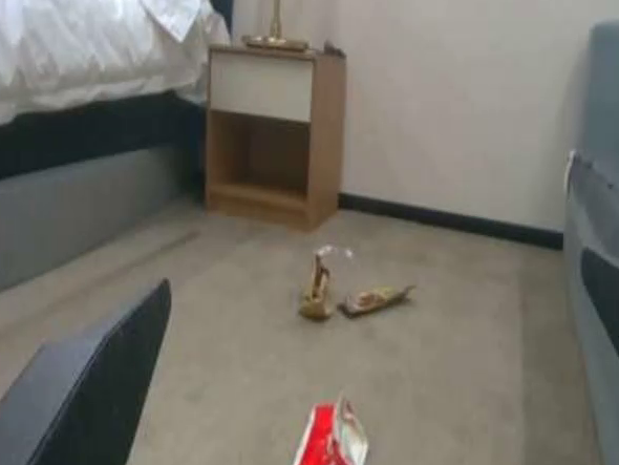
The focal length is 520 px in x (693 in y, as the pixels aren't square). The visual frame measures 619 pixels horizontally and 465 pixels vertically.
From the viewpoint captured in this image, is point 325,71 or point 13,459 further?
point 325,71

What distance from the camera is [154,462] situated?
743mm

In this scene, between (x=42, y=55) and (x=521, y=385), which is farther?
(x=42, y=55)

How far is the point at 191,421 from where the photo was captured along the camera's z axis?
32.77 inches

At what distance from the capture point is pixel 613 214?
80.0cm

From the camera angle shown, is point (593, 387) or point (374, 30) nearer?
point (593, 387)

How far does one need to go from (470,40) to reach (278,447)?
1.352 metres

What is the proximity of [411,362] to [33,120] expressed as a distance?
94.4 cm

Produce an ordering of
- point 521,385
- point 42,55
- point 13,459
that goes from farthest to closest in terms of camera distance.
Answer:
point 42,55 → point 521,385 → point 13,459

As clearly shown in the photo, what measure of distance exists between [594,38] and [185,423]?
141.3cm

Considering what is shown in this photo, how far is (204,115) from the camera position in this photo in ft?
6.352

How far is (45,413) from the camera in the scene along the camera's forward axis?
0.082 m

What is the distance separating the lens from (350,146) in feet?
6.448

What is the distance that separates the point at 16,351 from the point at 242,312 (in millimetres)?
440

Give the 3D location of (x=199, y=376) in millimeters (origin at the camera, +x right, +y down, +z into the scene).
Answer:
(-195, 193, 941)

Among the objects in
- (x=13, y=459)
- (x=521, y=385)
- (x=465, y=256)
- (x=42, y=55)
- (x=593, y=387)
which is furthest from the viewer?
(x=465, y=256)

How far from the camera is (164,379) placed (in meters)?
0.929

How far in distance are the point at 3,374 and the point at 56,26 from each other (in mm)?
613

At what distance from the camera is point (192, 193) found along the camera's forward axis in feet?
6.658

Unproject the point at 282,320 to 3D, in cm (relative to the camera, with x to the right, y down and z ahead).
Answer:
(-5.8, 14.7, 116.2)

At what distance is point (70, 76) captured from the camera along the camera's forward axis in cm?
124.9

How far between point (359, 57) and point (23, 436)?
6.255ft

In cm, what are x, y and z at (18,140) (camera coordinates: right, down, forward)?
(-65.3, -15.6, 119.0)
